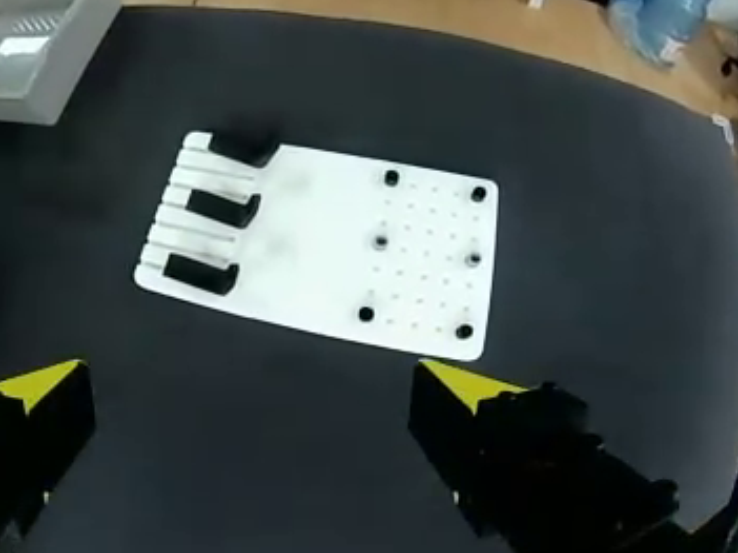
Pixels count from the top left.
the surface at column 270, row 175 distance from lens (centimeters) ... 37.6
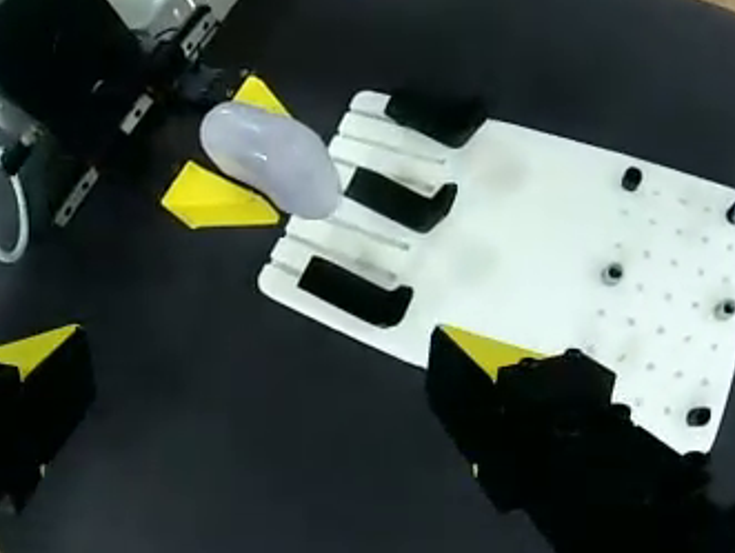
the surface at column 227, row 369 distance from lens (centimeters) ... 28.0
